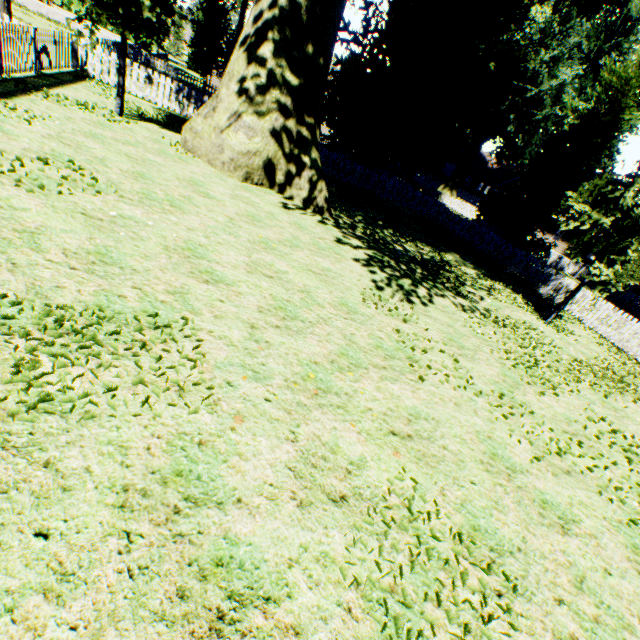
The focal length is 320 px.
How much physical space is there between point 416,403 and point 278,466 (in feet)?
7.95

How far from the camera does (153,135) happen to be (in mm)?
10656

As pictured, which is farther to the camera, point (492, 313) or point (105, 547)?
point (492, 313)

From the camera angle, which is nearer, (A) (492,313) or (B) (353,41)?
(A) (492,313)

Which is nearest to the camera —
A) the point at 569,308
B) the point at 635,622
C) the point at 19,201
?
the point at 635,622

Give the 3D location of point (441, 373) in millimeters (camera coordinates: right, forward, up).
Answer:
(2131, 5613, -938)

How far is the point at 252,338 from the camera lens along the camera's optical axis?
4285 mm

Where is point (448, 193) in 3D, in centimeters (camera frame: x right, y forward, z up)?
(1945, 4844, 1915)

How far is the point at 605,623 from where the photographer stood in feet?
9.91

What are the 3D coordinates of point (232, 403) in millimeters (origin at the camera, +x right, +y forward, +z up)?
(-906, 3312, -864)

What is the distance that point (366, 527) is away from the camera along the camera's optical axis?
111 inches

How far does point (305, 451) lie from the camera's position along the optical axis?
3205mm

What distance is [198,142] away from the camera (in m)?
10.4

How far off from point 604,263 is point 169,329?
1290 centimetres

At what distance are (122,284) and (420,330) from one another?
538 centimetres

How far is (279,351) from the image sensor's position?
4.29 meters

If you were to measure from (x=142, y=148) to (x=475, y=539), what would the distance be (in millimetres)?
11248

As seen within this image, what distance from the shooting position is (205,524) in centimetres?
236

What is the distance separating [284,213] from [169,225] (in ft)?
14.0

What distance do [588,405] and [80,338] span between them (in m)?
9.47

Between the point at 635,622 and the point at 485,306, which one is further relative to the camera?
the point at 485,306

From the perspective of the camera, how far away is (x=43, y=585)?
71.0 inches

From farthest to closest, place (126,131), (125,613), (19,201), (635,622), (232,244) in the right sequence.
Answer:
1. (126,131)
2. (232,244)
3. (19,201)
4. (635,622)
5. (125,613)
